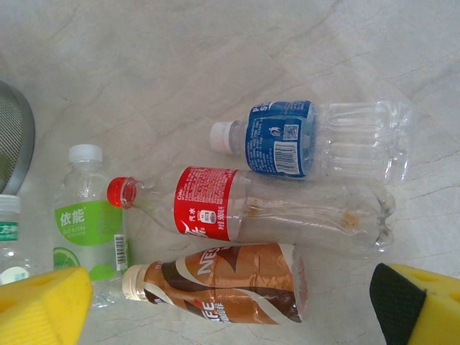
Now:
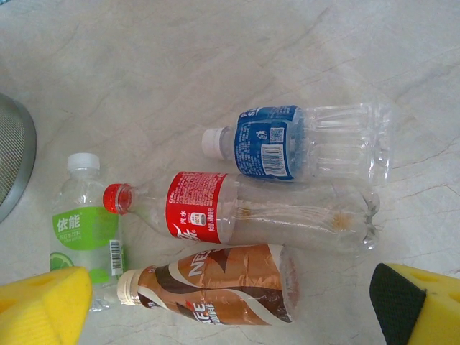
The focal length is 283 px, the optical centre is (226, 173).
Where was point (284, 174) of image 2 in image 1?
[297, 172]
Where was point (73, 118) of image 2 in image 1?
[73, 106]
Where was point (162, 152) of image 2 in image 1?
[167, 144]
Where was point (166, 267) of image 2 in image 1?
[173, 263]
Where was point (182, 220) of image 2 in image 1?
[191, 217]
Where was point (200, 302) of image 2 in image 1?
[210, 301]
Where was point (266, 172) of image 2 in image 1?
[277, 170]
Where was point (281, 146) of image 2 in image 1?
[295, 144]
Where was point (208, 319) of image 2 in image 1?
[217, 318]
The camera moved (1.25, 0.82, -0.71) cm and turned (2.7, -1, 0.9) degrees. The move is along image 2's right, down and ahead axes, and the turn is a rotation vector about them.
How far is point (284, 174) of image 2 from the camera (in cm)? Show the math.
Same point in image 1: (297, 172)
Lens distortion: small
Corrected for the turn = (297, 172) rotated by (-2.7, 1, -0.9) degrees = (302, 184)
Disparity in x = 302 - 284 = 18 px
Pixels from centre = 302 - 226 = 76 px
Depth = (focal length * move right - pixels from centre * move ahead) / disparity = (283 * 1.25 - 76 * (-0.71)) / 18 = (353.75 - (-53.96)) / 18 = 407.71 / 18 = 22.7 cm
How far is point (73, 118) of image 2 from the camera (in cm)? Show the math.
Same point in image 1: (73, 106)
Lens distortion: small
Corrected for the turn = (73, 106) rotated by (-2.7, 1, -0.9) degrees = (80, 123)
Disparity in x = 80 - 73 = 7 px, too small to triangulate
Depth by eye ~ 37.4 cm
